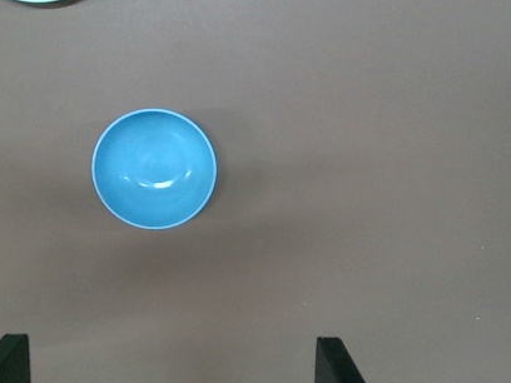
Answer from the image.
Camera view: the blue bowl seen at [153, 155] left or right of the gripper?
Left
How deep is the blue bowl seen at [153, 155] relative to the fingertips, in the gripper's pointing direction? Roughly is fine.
410 millimeters
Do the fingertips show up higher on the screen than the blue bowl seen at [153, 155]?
No
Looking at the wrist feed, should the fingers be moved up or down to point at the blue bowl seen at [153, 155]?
Up
